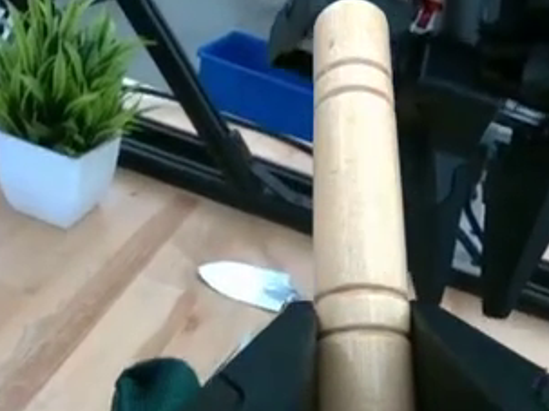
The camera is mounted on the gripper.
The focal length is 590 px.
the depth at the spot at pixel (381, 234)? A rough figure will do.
105 millimetres

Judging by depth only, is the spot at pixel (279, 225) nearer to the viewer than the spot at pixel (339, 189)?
no

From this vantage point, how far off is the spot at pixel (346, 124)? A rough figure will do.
118 millimetres

